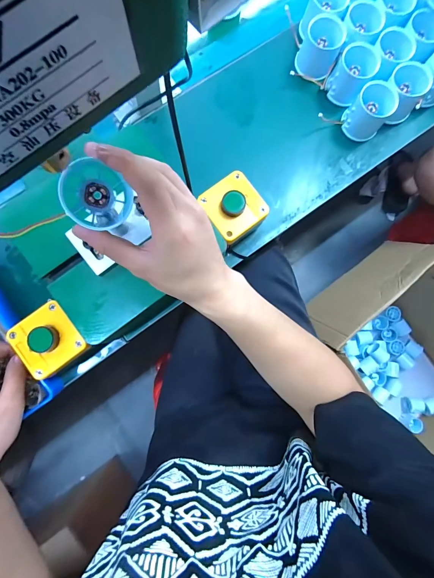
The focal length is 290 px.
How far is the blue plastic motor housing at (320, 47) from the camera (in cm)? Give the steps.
Edges: (334, 14), (306, 79)
True size ≈ 9.9 cm
Size in the image = √((334 − 306)² + (79 − 14)²) = 71 px
Distance = focal length × true size / size in the image = 290 × 9.9 / 71 = 40.4 cm
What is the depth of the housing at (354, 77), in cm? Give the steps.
Edges: (370, 44), (337, 106)
True size ≈ 9.9 cm
Size in the image = √((370 − 337)² + (106 − 44)²) = 70 px
Distance = focal length × true size / size in the image = 290 × 9.9 / 70 = 41.0 cm
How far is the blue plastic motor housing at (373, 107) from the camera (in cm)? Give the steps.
Edges: (390, 84), (348, 138)
True size ≈ 9.6 cm
Size in the image = √((390 − 348)² + (138 − 84)²) = 68 px
Distance = focal length × true size / size in the image = 290 × 9.6 / 68 = 40.9 cm
